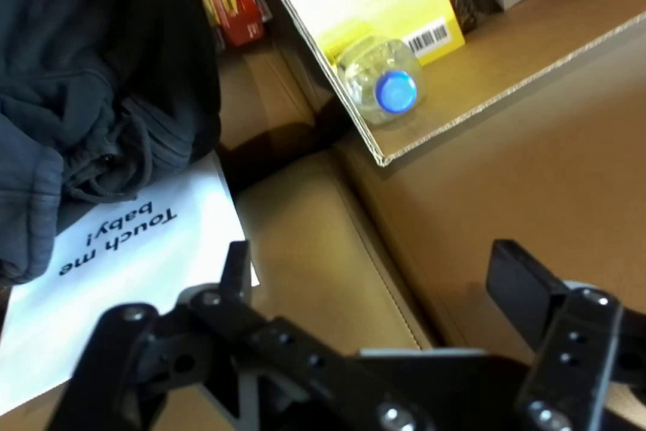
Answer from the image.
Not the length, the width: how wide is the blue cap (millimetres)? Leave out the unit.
40
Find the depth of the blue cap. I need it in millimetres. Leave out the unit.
398
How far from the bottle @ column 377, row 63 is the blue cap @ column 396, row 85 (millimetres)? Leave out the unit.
31
